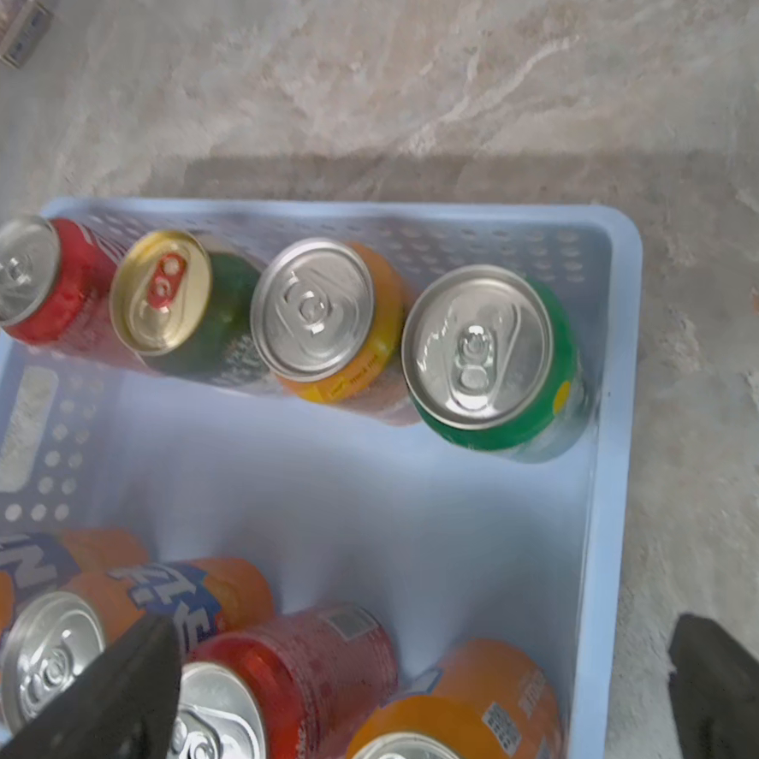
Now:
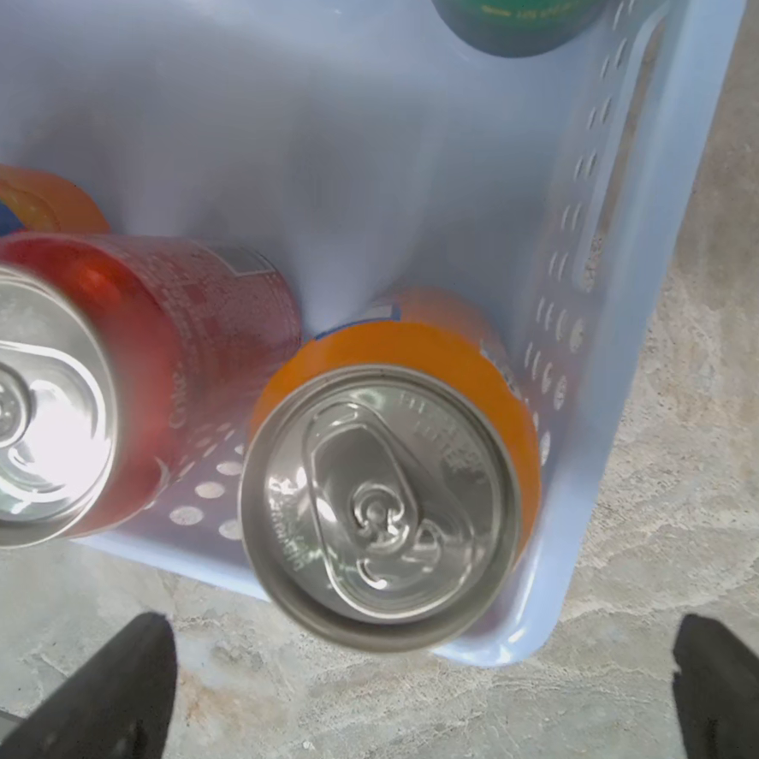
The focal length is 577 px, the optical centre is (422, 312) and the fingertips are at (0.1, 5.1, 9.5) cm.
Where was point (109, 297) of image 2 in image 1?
[266, 678]
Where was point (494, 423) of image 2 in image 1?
out of view
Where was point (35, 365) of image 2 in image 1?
[225, 725]
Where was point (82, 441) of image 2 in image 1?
out of view
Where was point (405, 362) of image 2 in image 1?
[428, 732]
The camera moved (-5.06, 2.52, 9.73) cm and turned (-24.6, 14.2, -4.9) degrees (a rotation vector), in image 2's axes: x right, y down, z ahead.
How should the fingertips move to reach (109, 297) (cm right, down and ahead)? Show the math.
Same point in image 1: (266, 678)
Lens distortion: small, but non-square pixels can throw off triangulation
Estimated depth ≈ 12.2 cm
Right of the camera = (x - centre x) × depth / focal length = (109 - 422) × 12.2 / 577 = -6.6 cm
Down from the camera = (y - centre y) × depth / focal length = (297 - 312) × 12.2 / 577 = -0.3 cm
Offset = (right, down, depth) - fingertips = (-6.6, -0.3, 12.2) - (0.1, 5.1, 9.5) = (-6.7, -5.4, 2.7) cm
Between the fingers? no
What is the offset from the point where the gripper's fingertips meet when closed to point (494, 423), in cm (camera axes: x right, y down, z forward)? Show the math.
Same point in image 1: out of view, so can't triangulate
Estimated depth ≈ 10.7 cm
Right of the camera ≈ 1.3 cm
Down from the camera ≈ 1.9 cm
Offset = (right, down, depth) - fingertips = (1.3, 1.9, 10.7) - (0.1, 5.1, 9.5) = (1.2, -3.2, 1.2) cm
Between the fingers? no
